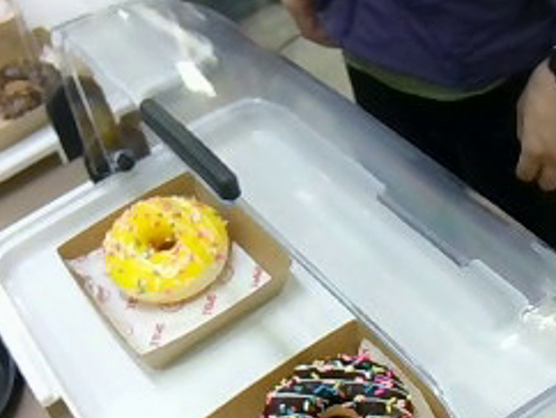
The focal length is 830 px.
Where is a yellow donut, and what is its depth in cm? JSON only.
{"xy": [166, 246], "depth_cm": 62.8}
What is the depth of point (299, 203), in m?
0.67
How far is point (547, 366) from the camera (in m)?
0.36
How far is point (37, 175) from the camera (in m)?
0.74
